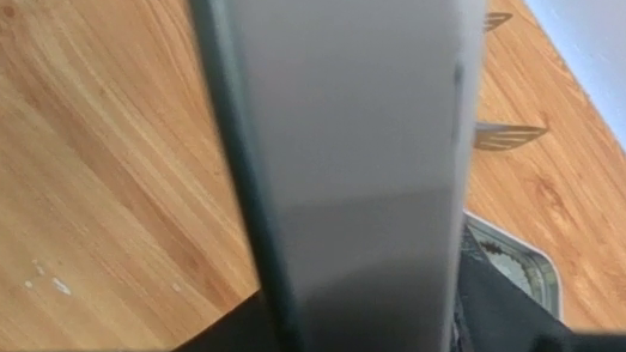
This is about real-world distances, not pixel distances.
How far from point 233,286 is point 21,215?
0.11 m

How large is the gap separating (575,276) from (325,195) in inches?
22.81

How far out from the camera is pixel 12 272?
0.32 m

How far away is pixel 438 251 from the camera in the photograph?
0.221 ft

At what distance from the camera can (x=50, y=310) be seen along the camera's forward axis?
32.9 cm

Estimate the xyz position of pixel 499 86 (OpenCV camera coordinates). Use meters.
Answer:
(0.153, -0.073, 0.613)

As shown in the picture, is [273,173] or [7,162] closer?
[273,173]

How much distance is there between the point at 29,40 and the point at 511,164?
36.8 centimetres

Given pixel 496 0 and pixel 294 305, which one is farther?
pixel 496 0

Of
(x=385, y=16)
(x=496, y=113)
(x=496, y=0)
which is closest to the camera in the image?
(x=385, y=16)

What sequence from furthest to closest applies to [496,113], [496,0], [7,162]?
1. [496,0]
2. [496,113]
3. [7,162]

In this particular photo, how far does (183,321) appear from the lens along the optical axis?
0.37 metres

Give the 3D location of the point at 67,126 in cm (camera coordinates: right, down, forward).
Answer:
(-10.9, -2.3, 35.9)

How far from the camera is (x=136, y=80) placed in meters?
0.39

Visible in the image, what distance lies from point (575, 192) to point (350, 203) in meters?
0.62

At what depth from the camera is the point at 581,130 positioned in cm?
68.4

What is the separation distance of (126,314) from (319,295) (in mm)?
298

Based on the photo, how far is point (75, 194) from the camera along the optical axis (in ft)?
1.15

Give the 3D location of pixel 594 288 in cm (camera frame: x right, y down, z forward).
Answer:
(22.9, 9.0, 61.0)

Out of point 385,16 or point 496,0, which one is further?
point 496,0

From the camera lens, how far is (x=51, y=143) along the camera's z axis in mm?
352

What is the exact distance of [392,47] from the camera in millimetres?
56
